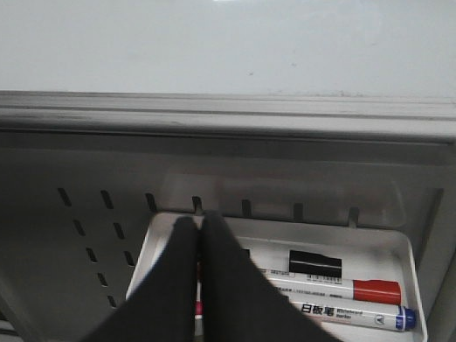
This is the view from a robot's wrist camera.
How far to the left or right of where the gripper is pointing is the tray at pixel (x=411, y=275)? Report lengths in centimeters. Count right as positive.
+14.9
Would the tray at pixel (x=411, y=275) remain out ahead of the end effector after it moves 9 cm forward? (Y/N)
Y.
